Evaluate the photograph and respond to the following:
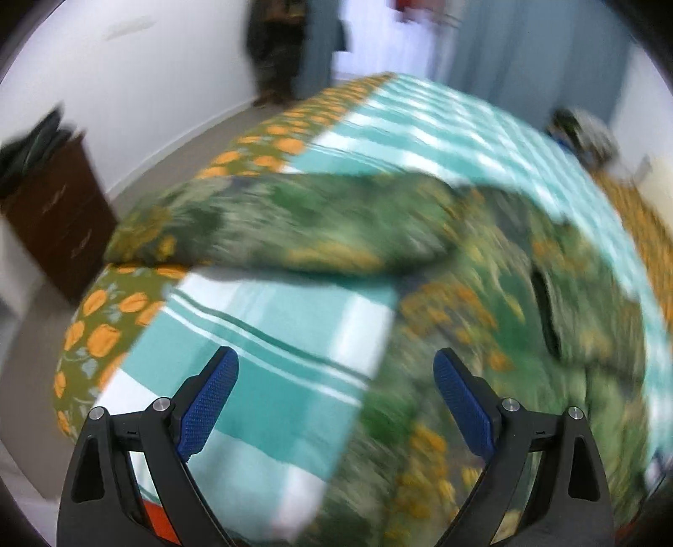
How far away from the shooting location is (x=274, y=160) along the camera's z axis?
0.378 meters

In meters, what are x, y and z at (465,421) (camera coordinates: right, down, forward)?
(0.046, 0.050, 0.073)

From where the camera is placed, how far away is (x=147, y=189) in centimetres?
114.9

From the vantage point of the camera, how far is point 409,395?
168 millimetres

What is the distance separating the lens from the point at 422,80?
112.1 cm

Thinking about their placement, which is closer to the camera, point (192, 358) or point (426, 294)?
point (192, 358)

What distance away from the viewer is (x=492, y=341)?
20.8 cm

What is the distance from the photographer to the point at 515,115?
1.443 m

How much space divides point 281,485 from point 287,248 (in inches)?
8.01

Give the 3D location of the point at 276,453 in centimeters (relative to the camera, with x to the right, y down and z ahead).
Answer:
(-4.2, 12.6, 15.4)

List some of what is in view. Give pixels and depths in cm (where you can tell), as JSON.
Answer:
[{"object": "jacket", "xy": [483, 337], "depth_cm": 21.0}, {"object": "dark wooden cabinet", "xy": [54, 227]}]

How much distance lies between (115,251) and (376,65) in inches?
140.45

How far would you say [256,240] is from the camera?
0.245 meters

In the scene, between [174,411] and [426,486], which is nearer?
[174,411]

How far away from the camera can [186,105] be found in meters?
1.306

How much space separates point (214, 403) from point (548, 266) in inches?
16.89

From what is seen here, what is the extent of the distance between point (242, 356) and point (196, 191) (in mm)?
226

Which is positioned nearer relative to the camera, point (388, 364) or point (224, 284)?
point (388, 364)
